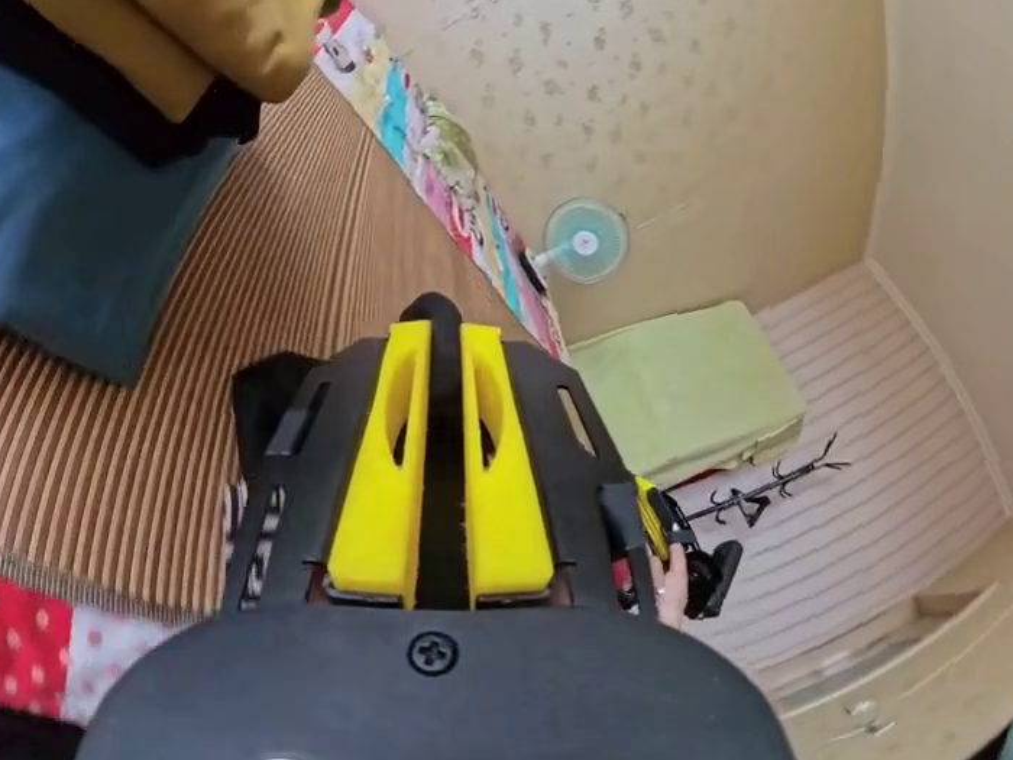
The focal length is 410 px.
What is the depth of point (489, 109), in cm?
189.1
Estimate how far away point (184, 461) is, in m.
0.315
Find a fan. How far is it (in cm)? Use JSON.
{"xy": [583, 242], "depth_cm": 212.7}
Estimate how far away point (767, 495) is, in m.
2.490
